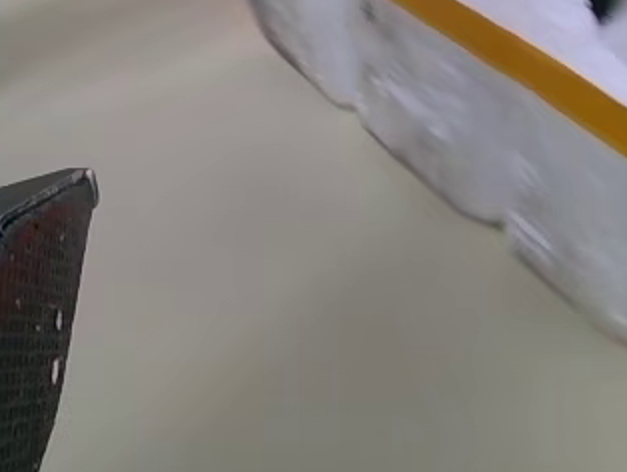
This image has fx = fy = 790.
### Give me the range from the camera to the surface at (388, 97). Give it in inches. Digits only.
10.8

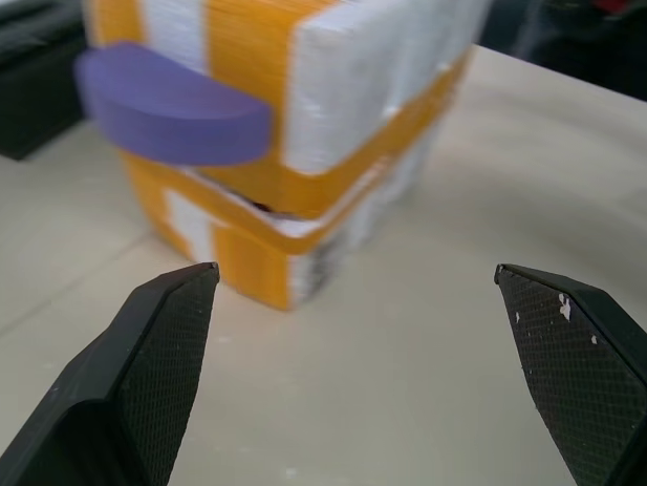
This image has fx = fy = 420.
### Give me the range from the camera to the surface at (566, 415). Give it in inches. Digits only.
3.0

